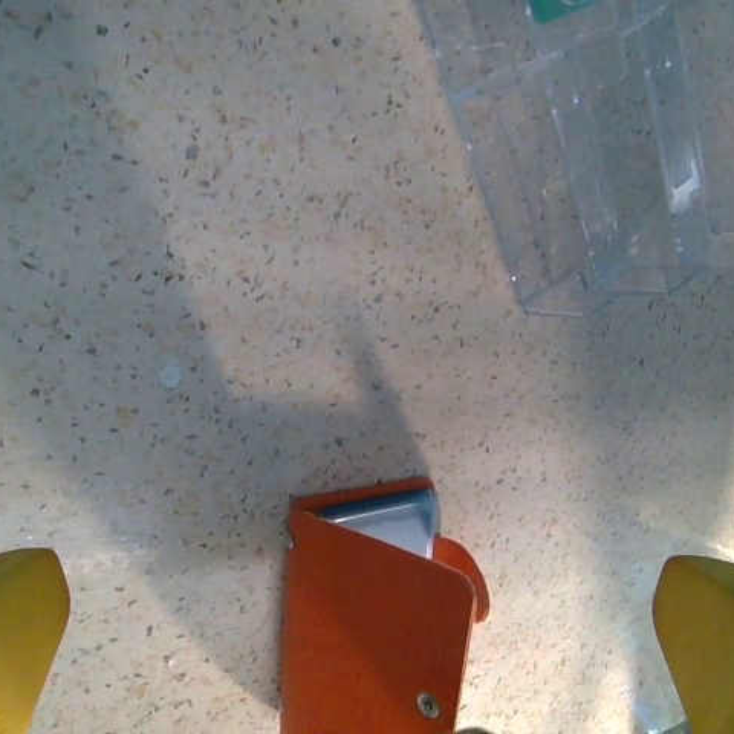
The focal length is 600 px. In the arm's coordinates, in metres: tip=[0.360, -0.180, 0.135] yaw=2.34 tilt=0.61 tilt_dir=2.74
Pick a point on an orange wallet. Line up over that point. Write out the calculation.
Orange wallet: at (383, 600)
Where the gripper would land: (158, 392)
Offset right in the image ≈ 0.061 m
Offset up in the image ≈ -0.074 m
Image right, in the arm's axes = (cos(yaw), sin(yaw)) = (cos(2.34), sin(2.34)) = (-0.696, 0.718)
Image up, in the arm's axes = (-sin(yaw), cos(yaw)) = (-0.718, -0.696)
Move = offset right · image right + offset up · image up = 0.061 · (-0.696, 0.718) + (-0.074) · (-0.718, -0.696) = (0.011, 0.095) m
Target = tip + move = (0.360, -0.180) + (0.011, 0.095) = (0.371, -0.085) m
Distance to move = √(0.011² + 0.095²) = 0.096 m
Lined up before the move (within 0.02 m)? 0.096 ≥ 0.02, so no
